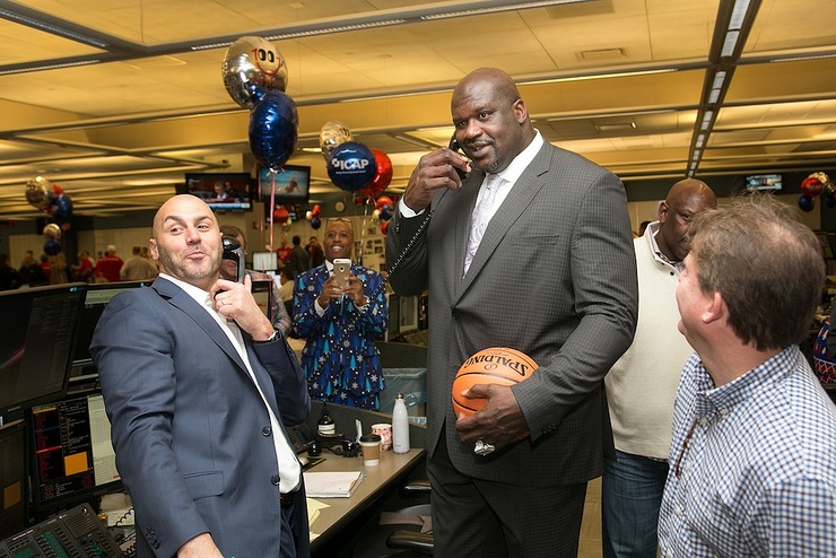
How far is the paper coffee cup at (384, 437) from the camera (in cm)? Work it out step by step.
Endpoints: (382, 423), (382, 451)
Real size ≈ 12.8 cm
Size in the image = 451 - 423 = 28 px
Focal length ≈ 810 px
Depth = focal length * real size / size in the image = 810 * 12.8 / 28 = 370.3 cm
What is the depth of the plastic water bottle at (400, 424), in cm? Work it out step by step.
Endpoints: (399, 394), (401, 454)
Real size ≈ 26.7 cm
Size in the image = sqrt((401 - 399)^2 + (454 - 394)^2) = 60 px
Depth = focal length * real size / size in the image = 810 * 26.7 / 60 = 360.4 cm
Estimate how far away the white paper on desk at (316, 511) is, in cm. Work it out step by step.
Endpoints: (311, 498), (311, 526)
Real size ≈ 9.9 cm
Size in the image = 526 - 498 = 28 px
Depth = focal length * real size / size in the image = 810 * 9.9 / 28 = 286.4 cm
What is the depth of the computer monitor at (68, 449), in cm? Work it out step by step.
Endpoints: (75, 396), (75, 504)
Real size ≈ 32.6 cm
Size in the image = 504 - 396 = 108 px
Depth = focal length * real size / size in the image = 810 * 32.6 / 108 = 244.5 cm
